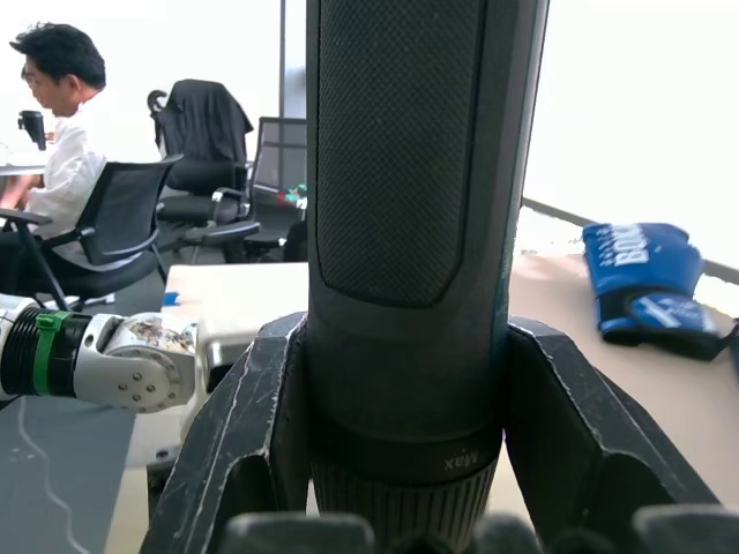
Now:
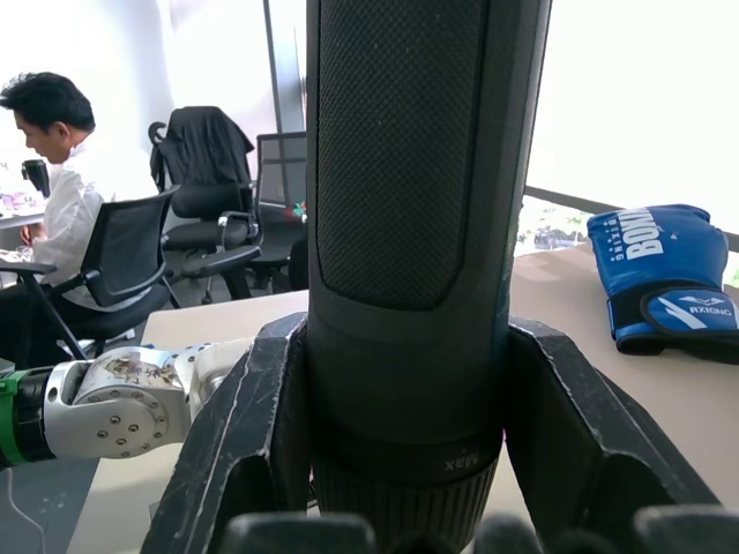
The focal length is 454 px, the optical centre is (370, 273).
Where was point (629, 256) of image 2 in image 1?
[617, 262]
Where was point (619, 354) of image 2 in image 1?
[603, 343]
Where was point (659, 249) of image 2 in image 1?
[644, 259]
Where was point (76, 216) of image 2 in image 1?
[78, 171]
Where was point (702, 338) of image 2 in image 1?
[675, 336]
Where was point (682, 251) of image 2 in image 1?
[664, 262]
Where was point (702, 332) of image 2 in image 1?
[675, 331]
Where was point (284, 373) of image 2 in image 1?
on the gripper
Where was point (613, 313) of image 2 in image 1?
[601, 308]
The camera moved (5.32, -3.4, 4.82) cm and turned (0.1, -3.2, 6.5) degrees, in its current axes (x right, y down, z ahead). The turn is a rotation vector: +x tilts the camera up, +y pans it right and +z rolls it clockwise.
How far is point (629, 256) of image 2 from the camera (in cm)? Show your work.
Same point in image 1: (617, 262)
Lens distortion: small
Corrected for the turn = (617, 262) rotated by (-0.1, 3.2, -6.5) degrees = (648, 232)
Disparity in y = 232 - 256 = -24 px
Pixels from centre = 232 - 273 = -41 px
Depth = (focal length * move down - pixels from centre * move ahead) / disparity = (454 * (-3.4) - (-41) * 4.82) / (-24) = (-1543.6 - (-197.62)) / (-24) = -1345.98 / (-24) = 56.1 cm
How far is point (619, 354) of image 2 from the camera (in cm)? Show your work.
Same point in image 1: (603, 343)
Lens distortion: small
Corrected for the turn = (603, 343) rotated by (-0.1, 3.2, -6.5) degrees = (643, 317)
Disparity in y = 317 - 354 = -37 px
Pixels from centre = 317 - 273 = 44 px
Depth = (focal length * move down - pixels from centre * move ahead) / disparity = (454 * (-3.4) - 44 * 4.82) / (-37) = (-1543.6 - 212.08) / (-37) = -1755.68 / (-37) = 47.5 cm
